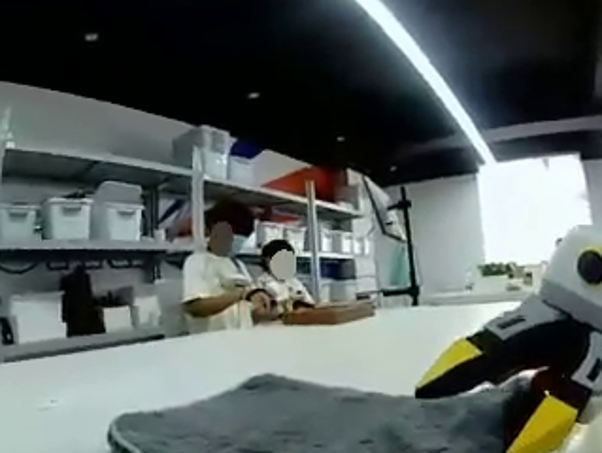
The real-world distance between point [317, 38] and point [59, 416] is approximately 3.15 m.
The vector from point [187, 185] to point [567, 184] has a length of 4.89 m.
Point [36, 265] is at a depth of 2.36 m.
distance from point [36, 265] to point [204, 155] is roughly 1.52 m
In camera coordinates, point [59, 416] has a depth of 0.39 m.
